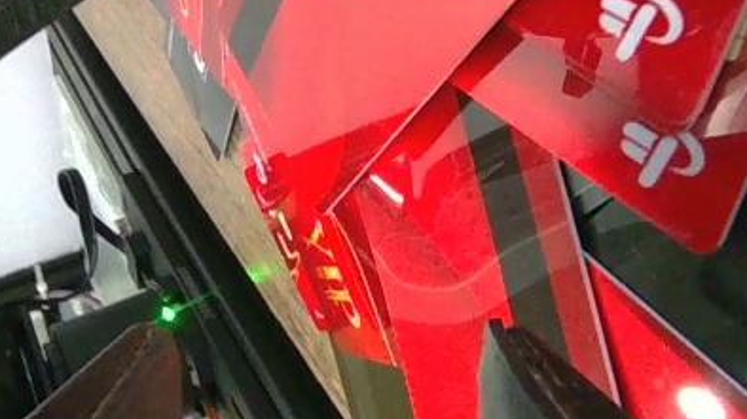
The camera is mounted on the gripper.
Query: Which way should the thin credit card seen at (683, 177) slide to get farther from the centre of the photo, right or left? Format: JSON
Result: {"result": "right"}
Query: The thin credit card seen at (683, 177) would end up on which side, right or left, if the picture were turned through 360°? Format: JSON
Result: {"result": "right"}
